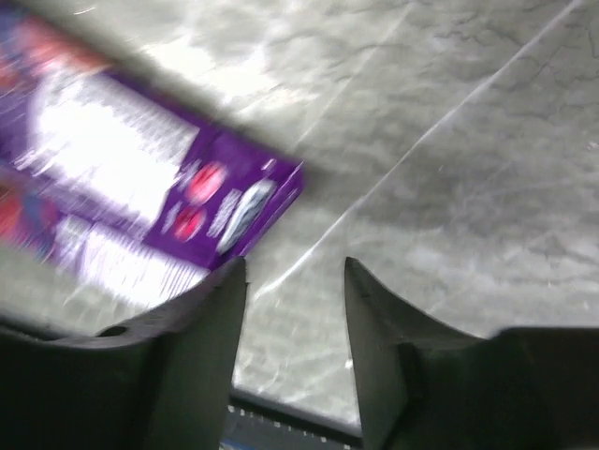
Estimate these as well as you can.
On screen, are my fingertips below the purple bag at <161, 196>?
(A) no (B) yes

(B) yes

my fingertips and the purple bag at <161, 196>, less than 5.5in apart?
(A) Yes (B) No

(A) Yes

